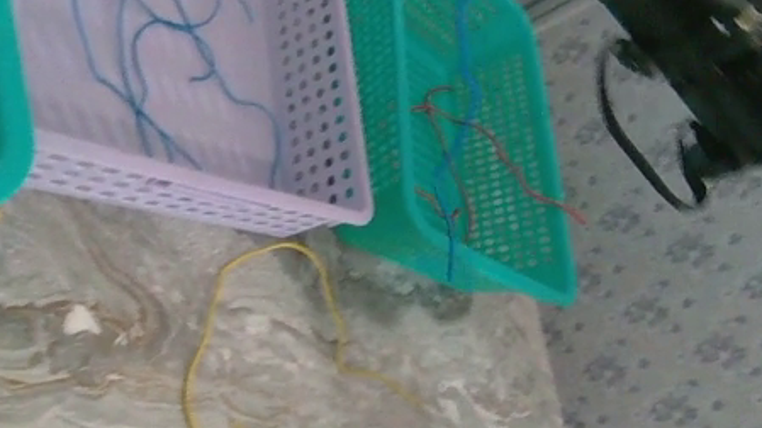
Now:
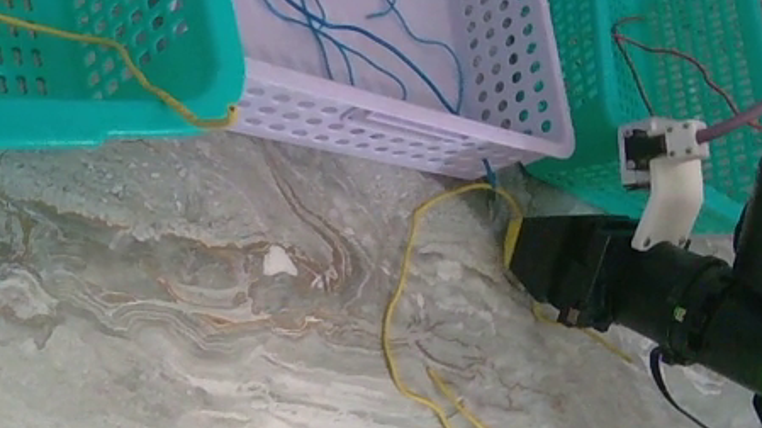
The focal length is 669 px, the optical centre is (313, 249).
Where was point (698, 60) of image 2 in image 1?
[496, 130]
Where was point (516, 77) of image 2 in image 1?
[326, 144]
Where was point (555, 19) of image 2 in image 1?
[366, 90]
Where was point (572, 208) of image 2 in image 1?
[377, 265]
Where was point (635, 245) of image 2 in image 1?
moved
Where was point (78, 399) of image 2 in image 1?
out of view
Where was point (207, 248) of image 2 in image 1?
[4, 308]
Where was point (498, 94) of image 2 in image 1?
[309, 158]
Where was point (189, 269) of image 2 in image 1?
out of view
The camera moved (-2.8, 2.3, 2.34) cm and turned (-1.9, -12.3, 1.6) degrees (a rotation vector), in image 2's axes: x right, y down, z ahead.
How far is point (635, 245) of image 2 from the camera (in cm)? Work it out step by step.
Same point in image 1: it moved, so can't triangulate
Depth ≈ 38.4 cm
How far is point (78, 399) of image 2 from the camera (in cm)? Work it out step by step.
Same point in image 1: out of view, so can't triangulate
Depth ≈ 29.6 cm
